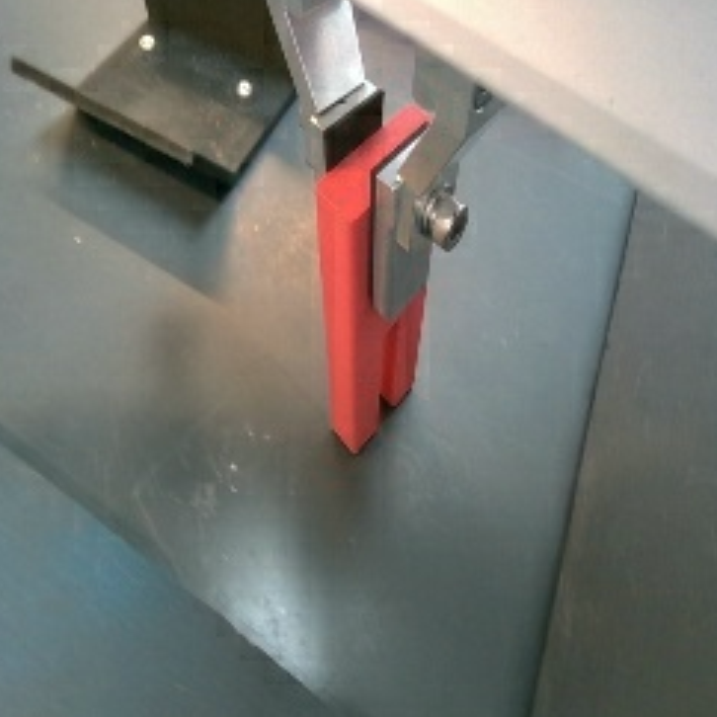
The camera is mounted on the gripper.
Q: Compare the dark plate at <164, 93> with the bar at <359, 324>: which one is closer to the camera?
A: bar
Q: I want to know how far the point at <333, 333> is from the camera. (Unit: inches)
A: 6
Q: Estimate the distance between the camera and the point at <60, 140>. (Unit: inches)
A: 11
